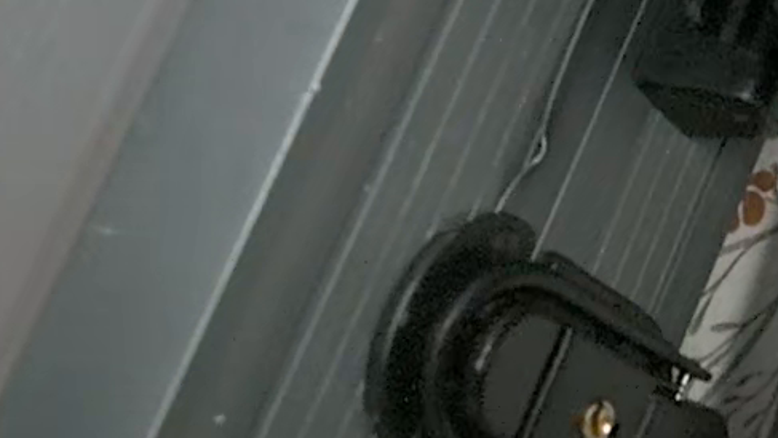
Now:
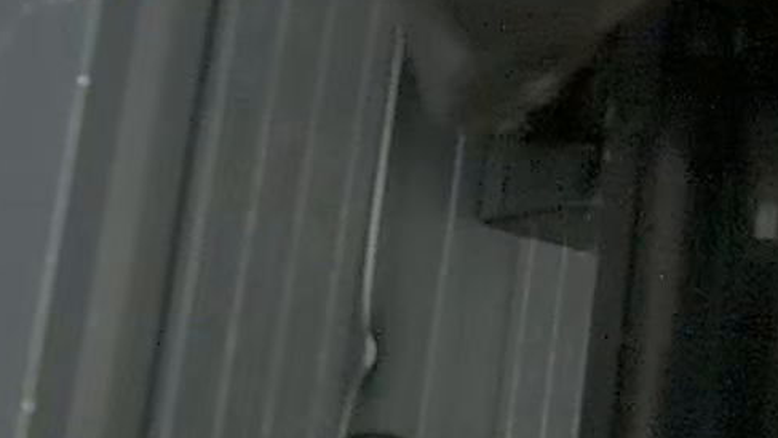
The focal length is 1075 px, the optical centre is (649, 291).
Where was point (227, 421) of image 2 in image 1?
[430, 155]
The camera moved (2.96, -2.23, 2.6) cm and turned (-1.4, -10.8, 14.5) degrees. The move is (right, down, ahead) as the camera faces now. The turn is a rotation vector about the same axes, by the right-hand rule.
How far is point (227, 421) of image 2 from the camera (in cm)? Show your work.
In image 1: (430, 155)
Lens distortion: small, but non-square pixels can throw off triangulation
Depth by eye ≈ 8.7 cm
